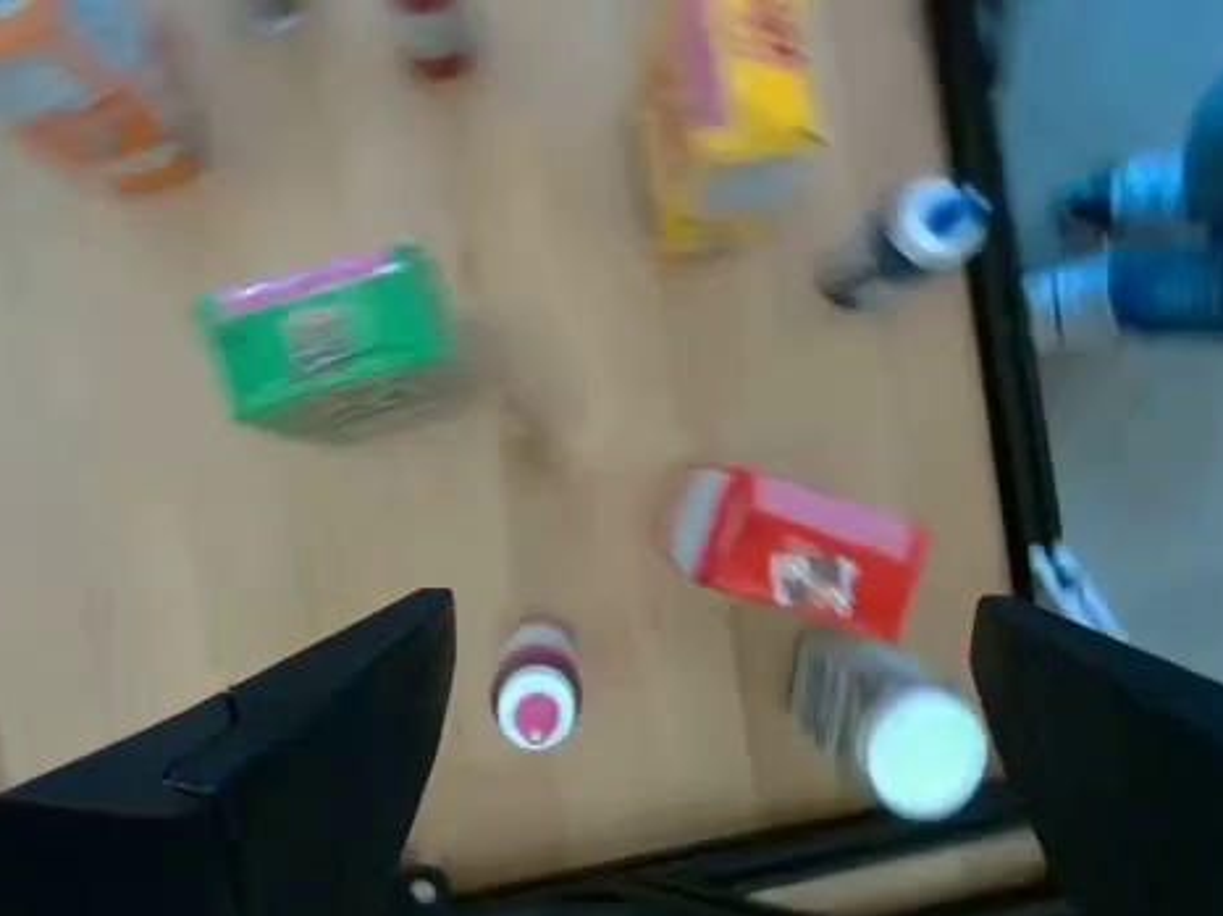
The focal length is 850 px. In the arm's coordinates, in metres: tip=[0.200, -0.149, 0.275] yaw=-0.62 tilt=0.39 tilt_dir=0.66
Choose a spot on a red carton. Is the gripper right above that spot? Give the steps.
Red carton: pixel (772, 541)
Where the gripper would land: (584, 539)
Offset right in the picture ≈ 0.054 m
Offset up in the picture ≈ 0.003 m
Picture right, in the arm's axes = (cos(yaw), sin(yaw)) = (cos(-0.62), sin(-0.62)) = (0.814, -0.581)
Picture up, in the arm's axes = (-sin(yaw), cos(yaw)) = (0.581, 0.814)
Move = offset right × picture right + offset up × picture up = 0.054 × (0.814, -0.581) + 0.003 × (0.581, 0.814) = (0.046, -0.029) m
New position = tip + move = (0.200, -0.149) + (0.046, -0.029) = (0.246, -0.178) m
Length of the move = √(0.046² + (-0.029)²) = 0.054 m
Lined up (within 0.02 m)? 0.054 ≥ 0.02, so no
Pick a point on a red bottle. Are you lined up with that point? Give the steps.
Red bottle: pixel (442, 64)
Where the gripper would land: (584, 539)
Offset right in the picture ≈ -0.063 m
Offset up in the picture ≈ 0.209 m
Picture right, in the arm's axes = (cos(yaw), sin(yaw)) = (cos(-0.62), sin(-0.62)) = (0.814, -0.581)
Picture up, in the arm's axes = (-sin(yaw), cos(yaw)) = (0.581, 0.814)
Move = offset right × picture right + offset up × picture up = -0.063 × (0.814, -0.581) + 0.209 × (0.581, 0.814) = (0.070, 0.207) m
New position = tip + move = (0.200, -0.149) + (0.070, 0.207) = (0.270, 0.058) m
Length of the move = √(0.070² + 0.207²) = 0.219 m
Lined up (within 0.02 m)? 0.219 ≥ 0.02, so no
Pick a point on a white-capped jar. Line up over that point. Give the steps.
White-capped jar: pixel (891, 723)
Where the gripper would land: (584, 539)
Offset right in the picture ≈ 0.102 m
Offset up in the picture ≈ -0.061 m
Picture right, in the arm's axes = (cos(yaw), sin(yaw)) = (cos(-0.62), sin(-0.62)) = (0.814, -0.581)
Picture up, in the arm's axes = (-sin(yaw), cos(yaw)) = (0.581, 0.814)
Move = offset right × picture right + offset up × picture up = 0.102 × (0.814, -0.581) + (-0.061) × (0.581, 0.814) = (0.048, -0.109) m
New position = tip + move = (0.200, -0.149) + (0.048, -0.109) = (0.248, -0.258) m
Length of the move = √(0.048² + (-0.109)²) = 0.119 m
Already lined up (within 0.02 m)? 0.119 ≥ 0.02, so no
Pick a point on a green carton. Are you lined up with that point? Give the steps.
Green carton: pixel (329, 339)
Where the gripper would land: (584, 539)
Offset right in the picture ≈ -0.086 m
Offset up in the picture ≈ 0.067 m
Picture right, in the arm's axes = (cos(yaw), sin(yaw)) = (cos(-0.62), sin(-0.62)) = (0.814, -0.581)
Picture up, in the arm's axes = (-sin(yaw), cos(yaw)) = (0.581, 0.814)
Move = offset right × picture right + offset up × picture up = -0.086 × (0.814, -0.581) + 0.067 × (0.581, 0.814) = (-0.031, 0.105) m
New position = tip + move = (0.200, -0.149) + (-0.031, 0.105) = (0.169, -0.044) m
Length of the move = √((-0.031)² + 0.105²) = 0.109 m
Lined up (within 0.02 m)? 0.109 ≥ 0.02, so no
